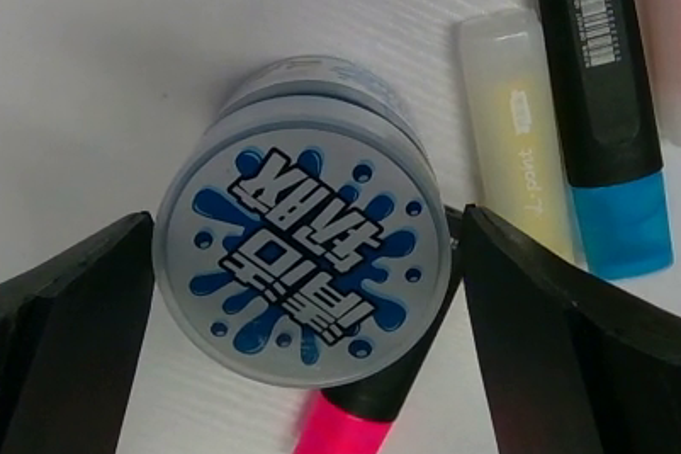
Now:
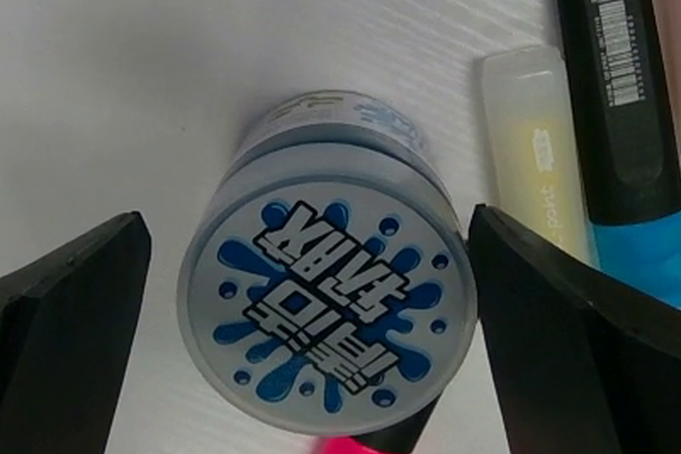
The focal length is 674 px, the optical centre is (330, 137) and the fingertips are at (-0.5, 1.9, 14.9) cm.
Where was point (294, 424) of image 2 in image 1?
[272, 376]
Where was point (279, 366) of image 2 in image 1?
[255, 317]
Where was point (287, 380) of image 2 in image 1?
[264, 331]
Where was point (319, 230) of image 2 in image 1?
[293, 178]
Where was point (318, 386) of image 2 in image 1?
[295, 338]
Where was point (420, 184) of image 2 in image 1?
[395, 134]
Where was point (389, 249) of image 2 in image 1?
[363, 196]
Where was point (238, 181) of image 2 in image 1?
[214, 132]
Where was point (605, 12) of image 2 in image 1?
out of view
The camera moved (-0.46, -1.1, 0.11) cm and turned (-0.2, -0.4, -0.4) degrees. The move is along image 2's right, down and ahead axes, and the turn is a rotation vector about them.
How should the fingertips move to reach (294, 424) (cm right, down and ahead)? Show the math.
In image 1: (272, 376)
Lens distortion: small
Without the rotation = (272, 376) rotated by (0.2, 0.4, 0.4) degrees = (275, 373)
Shift in y = 373 - 424 = -51 px
Pixels from centre = 373 - 137 = 236 px
Depth = (focal length × move down - pixels from centre × move ahead) / shift = (674 × (-1.1) - 236 × 0.11) / (-51) = (-741.4 - 25.96) / (-51) = -767.36 / (-51) = 15.0 cm
Right of the camera = (x - centre x) × depth / focal length = (294 - 330) × 15.0 / 674 = -0.8 cm
Down from the camera = (y - centre y) × depth / focal length = (424 - 137) × 15.0 / 674 = 6.4 cm
From the fingertips = (right, down, depth) - fingertips = (-0.8, 6.4, 15.0) - (-0.5, 1.9, 14.9) = (-0.3, 4.5, 0.1) cm
Would the fingertips close on that exact spot? no
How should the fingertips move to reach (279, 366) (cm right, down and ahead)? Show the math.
In image 1: (255, 317)
Lens distortion: small
Without the rotation = (255, 317) rotated by (0.2, 0.4, 0.4) degrees = (259, 314)
Shift in y = 314 - 366 = -52 px
Pixels from centre = 314 - 137 = 177 px
Depth = (focal length × move down - pixels from centre × move ahead) / shift = (674 × (-1.1) - 177 × 0.11) / (-52) = (-741.4 - 19.47) / (-52) = -760.87 / (-52) = 14.6 cm
Right of the camera = (x - centre x) × depth / focal length = (279 - 330) × 14.6 / 674 = -1.1 cm
Down from the camera = (y - centre y) × depth / focal length = (366 - 137) × 14.6 / 674 = 5.0 cm
From the fingertips = (right, down, depth) - fingertips = (-1.1, 5.0, 14.6) - (-0.5, 1.9, 14.9) = (-0.6, 3.1, -0.3) cm
Would the fingertips close on that exact spot? maybe
